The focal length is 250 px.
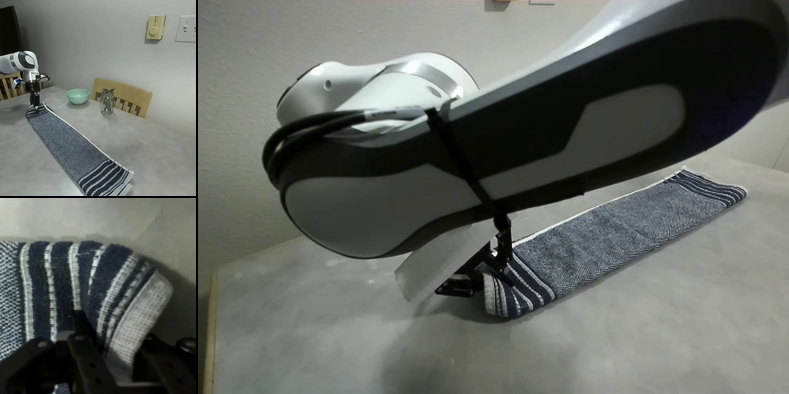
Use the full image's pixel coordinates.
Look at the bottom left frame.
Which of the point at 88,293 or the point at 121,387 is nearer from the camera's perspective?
the point at 121,387

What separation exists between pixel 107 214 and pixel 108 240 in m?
0.017

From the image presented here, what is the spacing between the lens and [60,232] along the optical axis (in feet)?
0.611

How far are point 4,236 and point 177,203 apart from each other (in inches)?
5.14

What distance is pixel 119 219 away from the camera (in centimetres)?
17.2

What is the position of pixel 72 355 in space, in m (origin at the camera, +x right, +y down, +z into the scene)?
(-0.011, 0.026, 0.111)

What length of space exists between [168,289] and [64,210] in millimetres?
96

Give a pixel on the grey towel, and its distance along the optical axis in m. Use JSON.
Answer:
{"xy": [140, 312], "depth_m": 0.131}

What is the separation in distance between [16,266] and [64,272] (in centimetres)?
4.0

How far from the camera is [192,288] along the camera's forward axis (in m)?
0.165

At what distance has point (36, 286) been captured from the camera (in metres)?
0.180

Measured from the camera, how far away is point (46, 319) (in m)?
0.182

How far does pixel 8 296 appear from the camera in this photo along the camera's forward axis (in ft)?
0.620

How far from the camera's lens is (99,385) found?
0.087 metres

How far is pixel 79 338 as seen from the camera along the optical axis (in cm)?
12.7

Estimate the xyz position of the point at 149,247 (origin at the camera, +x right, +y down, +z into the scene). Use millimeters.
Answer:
(32, -31, 169)

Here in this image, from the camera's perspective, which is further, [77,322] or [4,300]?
[4,300]
